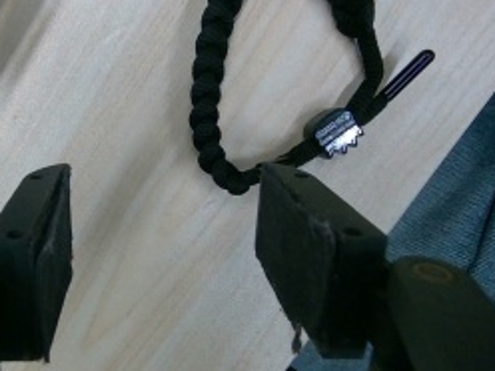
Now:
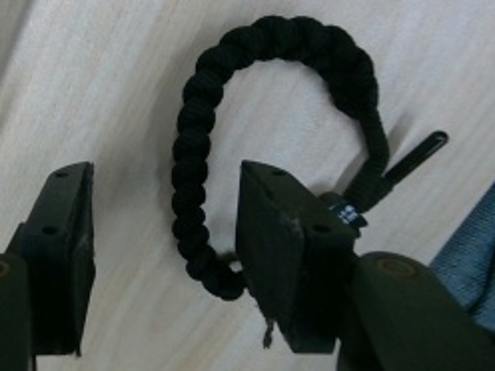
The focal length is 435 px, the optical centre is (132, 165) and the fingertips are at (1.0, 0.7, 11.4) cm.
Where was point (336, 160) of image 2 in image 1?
[336, 79]
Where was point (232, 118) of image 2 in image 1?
[248, 31]
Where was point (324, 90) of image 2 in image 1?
[328, 13]
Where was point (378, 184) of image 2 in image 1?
[374, 102]
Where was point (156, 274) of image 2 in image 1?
[169, 176]
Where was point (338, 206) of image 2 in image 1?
[339, 123]
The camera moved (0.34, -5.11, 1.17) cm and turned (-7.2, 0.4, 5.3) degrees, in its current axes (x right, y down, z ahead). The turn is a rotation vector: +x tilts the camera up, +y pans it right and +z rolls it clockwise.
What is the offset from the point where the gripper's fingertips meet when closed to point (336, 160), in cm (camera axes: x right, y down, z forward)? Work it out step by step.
Match in image 1: (336, 79)
Lens distortion: small
Without the rotation = (336, 79) rotated by (7.2, -0.4, -5.3) degrees = (328, 2)
Disparity in y = 2 − 160 = -158 px
Pixels from centre = 2 − 165 = -163 px
Depth = (focal length × move down − pixels from centre × move ahead) ÷ disparity = (435 × (-5.11) − (-163) × 1.17) ÷ (-158) = (-2222.85 − (-190.71)) ÷ (-158) = -2032.14 ÷ (-158) = 12.9 cm
Right of the camera = (x − centre x) × depth ÷ focal length = (336 − 132) × 12.9 ÷ 435 = 6.0 cm
Down from the camera = (y − centre y) × depth ÷ focal length = (160 − 165) × 12.9 ÷ 435 = -0.1 cm
Offset = (right, down, depth) − fingertips = (6.0, -0.1, 12.9) − (1.0, 0.7, 11.4) = (5.0, -0.8, 1.5) cm
Between the fingers? no
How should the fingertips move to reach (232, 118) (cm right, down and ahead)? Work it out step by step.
Match in image 1: (248, 31)
Lens distortion: small
Without the rotation = (248, 31) rotated by (7.2, -0.4, -5.3) degrees = (234, -42)
Disparity in y = -42 − 118 = -160 px
Pixels from centre = -42 − 165 = -207 px
Depth = (focal length × move down − pixels from centre × move ahead) ÷ disparity = (435 × (-5.11) − (-207) × 1.17) ÷ (-160) = (-2222.85 − (-242.19)) ÷ (-160) = -1980.66 ÷ (-160) = 12.4 cm
Right of the camera = (x − centre x) × depth ÷ focal length = (232 − 132) × 12.4 ÷ 435 = 2.9 cm
Down from the camera = (y − centre y) × depth ÷ focal length = (118 − 165) × 12.4 ÷ 435 = -1.3 cm
Offset = (right, down, depth) − fingertips = (2.9, -1.3, 12.4) − (1.0, 0.7, 11.4) = (1.9, -2.0, 1.0) cm
Between the fingers? no
